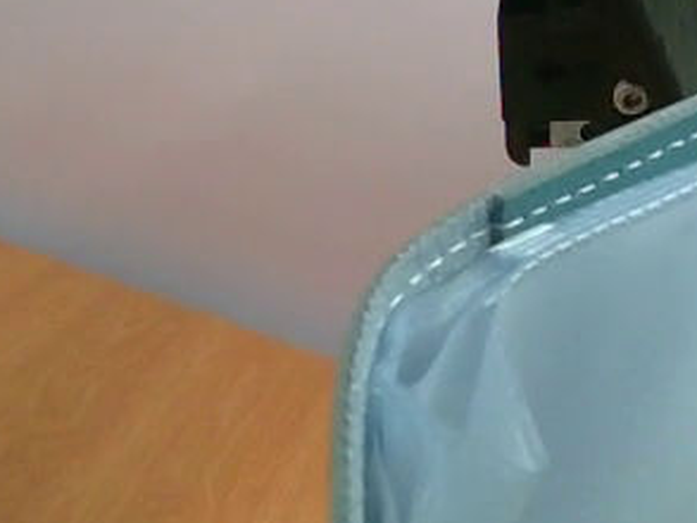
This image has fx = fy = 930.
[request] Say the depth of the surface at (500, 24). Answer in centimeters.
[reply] It's about 18.8 centimeters away.
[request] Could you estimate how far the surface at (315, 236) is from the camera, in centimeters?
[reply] Around 78.6 centimeters.
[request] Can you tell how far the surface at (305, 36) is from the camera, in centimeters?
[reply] The surface at (305, 36) sits about 74.1 centimeters away.
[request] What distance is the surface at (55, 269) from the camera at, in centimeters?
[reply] Approximately 79.2 centimeters.
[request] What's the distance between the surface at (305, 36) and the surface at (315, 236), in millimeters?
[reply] That's roughly 159 millimeters.
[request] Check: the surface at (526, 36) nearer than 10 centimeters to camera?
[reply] no
